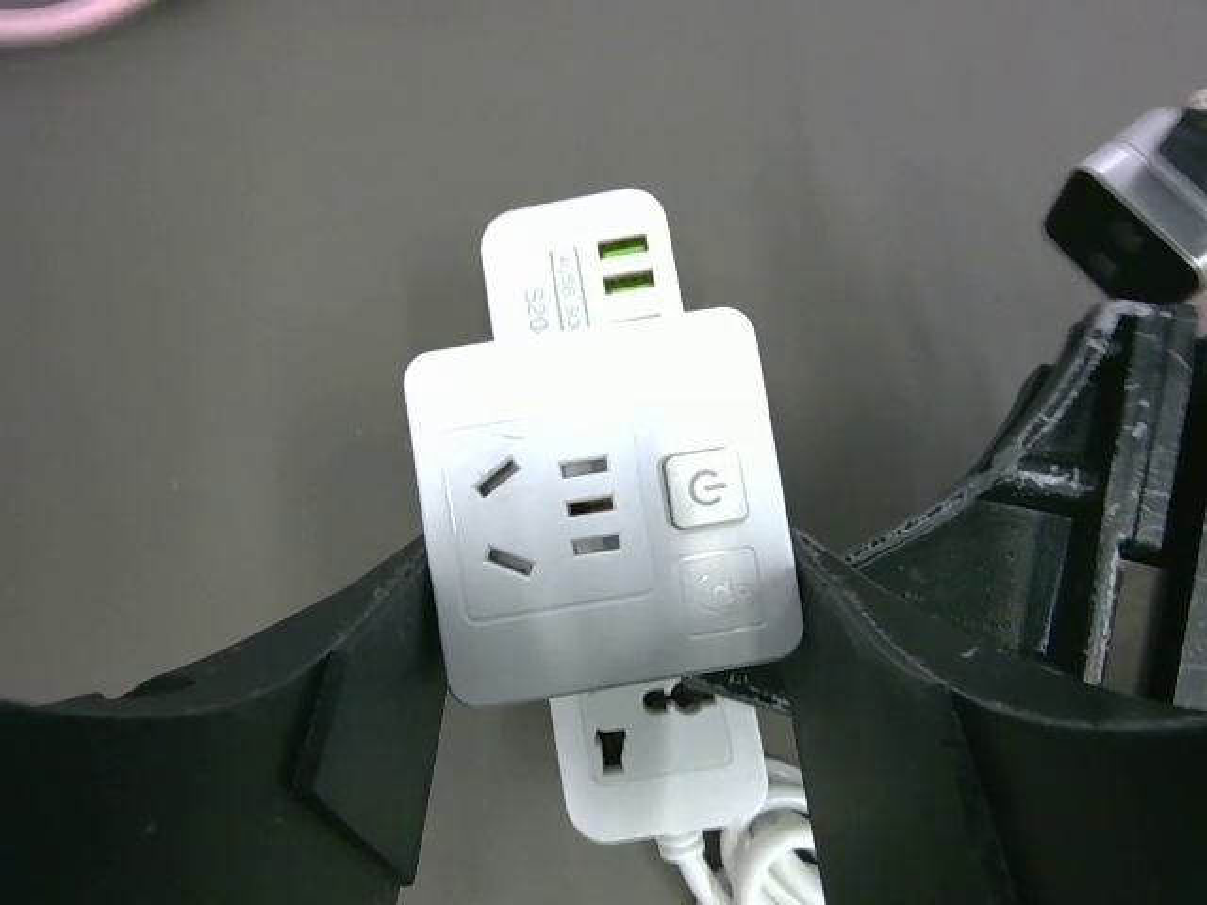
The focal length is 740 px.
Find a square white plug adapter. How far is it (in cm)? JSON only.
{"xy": [596, 470], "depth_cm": 11.8}
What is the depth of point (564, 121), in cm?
28.6
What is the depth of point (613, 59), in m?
0.301
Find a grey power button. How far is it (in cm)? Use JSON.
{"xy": [706, 491], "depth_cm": 11.7}
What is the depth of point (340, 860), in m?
0.085
